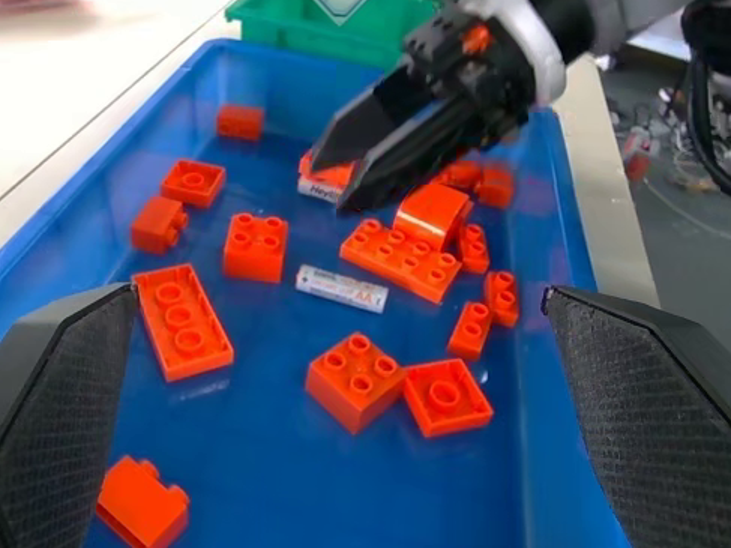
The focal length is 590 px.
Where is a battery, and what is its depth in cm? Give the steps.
Location: (342, 290)
Edges: (296, 276), (384, 301)
Size in the image = sqrt((384 - 296)^2 + (301 - 276)^2) = 91 px
Real size ≈ 4.4 cm
Depth = focal length * real size / size in the image = 590 * 4.4 / 91 = 28.5 cm
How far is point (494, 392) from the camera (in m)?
0.257
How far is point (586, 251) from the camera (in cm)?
25.8
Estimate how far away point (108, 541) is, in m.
0.195
